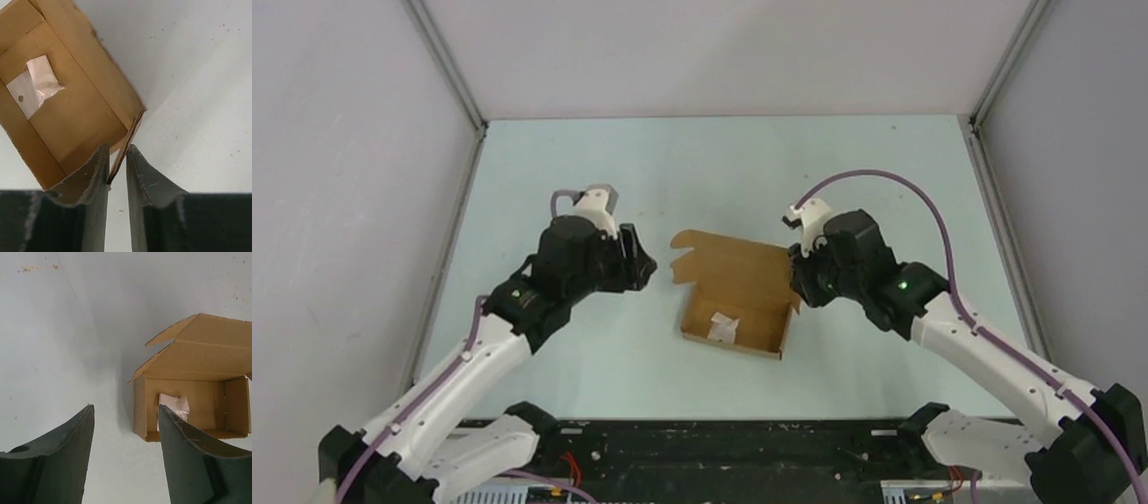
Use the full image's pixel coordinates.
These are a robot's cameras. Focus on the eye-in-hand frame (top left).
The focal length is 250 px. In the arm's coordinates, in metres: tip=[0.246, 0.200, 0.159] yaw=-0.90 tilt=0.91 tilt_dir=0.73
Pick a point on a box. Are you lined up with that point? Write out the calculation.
Box: pixel (67, 113)
Where the gripper would land, going straight down: (128, 138)
Offset right in the image ~ -0.072 m
Offset up in the image ~ 0.030 m
Image right, in the arm's axes = (cos(yaw), sin(yaw)) = (cos(-0.90), sin(-0.90)) = (0.622, -0.783)
Image up, in the arm's axes = (-sin(yaw), cos(yaw)) = (0.783, 0.622)
Move = offset right * image right + offset up * image up = -0.072 * (0.622, -0.783) + 0.030 * (0.783, 0.622) = (-0.021, 0.075) m
Goal = tip + move = (0.246, 0.200) + (-0.021, 0.075) = (0.225, 0.275) m
Distance to move = sqrt((-0.021)**2 + 0.075**2) = 0.078 m
Lined up (within 0.02 m)? 0.078 >= 0.02, so no
